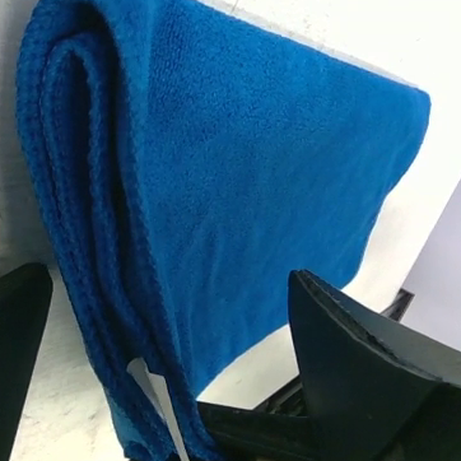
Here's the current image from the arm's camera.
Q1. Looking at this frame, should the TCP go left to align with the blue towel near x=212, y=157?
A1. no

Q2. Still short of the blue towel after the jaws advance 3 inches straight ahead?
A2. no

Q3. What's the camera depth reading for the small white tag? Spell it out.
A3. five inches

